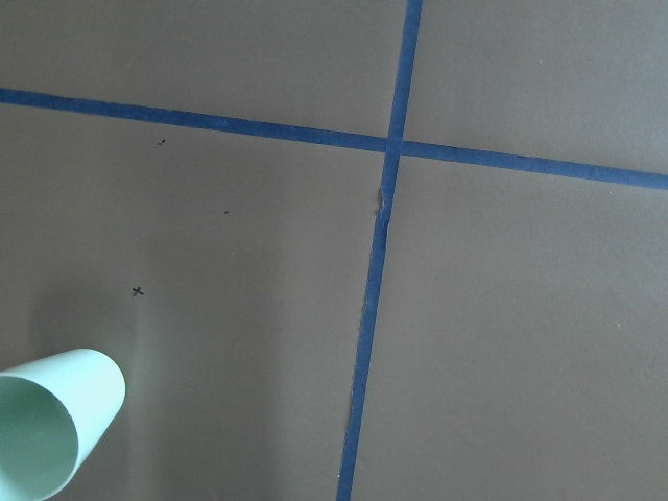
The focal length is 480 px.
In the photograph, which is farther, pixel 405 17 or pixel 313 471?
pixel 313 471

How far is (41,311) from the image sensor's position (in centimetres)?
34.3

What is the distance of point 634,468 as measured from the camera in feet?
1.147

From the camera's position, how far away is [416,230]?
33.6 cm

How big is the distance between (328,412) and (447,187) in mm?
181

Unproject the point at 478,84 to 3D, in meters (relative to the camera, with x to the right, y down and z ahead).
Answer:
(0.097, -0.112, 0.327)

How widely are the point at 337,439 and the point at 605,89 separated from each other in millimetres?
308

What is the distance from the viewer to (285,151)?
1.089 feet

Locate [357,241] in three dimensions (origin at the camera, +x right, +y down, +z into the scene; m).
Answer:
(0.015, -0.005, 0.337)

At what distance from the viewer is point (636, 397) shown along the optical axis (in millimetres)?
345

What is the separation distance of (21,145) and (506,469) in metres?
0.413

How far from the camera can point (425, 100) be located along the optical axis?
1.077 feet

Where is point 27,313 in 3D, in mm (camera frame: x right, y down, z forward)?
(-219, 46, 343)

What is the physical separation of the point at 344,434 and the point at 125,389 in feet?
0.529

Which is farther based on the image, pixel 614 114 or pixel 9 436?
pixel 614 114

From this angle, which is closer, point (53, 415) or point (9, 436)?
point (9, 436)

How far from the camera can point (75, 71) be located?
32.8 centimetres

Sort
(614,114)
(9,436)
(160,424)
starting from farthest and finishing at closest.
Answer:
1. (160,424)
2. (614,114)
3. (9,436)

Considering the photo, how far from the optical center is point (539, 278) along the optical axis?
1.110 ft

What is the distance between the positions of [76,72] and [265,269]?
0.186m

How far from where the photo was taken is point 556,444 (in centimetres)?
34.9

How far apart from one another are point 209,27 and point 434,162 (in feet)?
0.583

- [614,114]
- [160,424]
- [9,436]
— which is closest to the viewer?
[9,436]
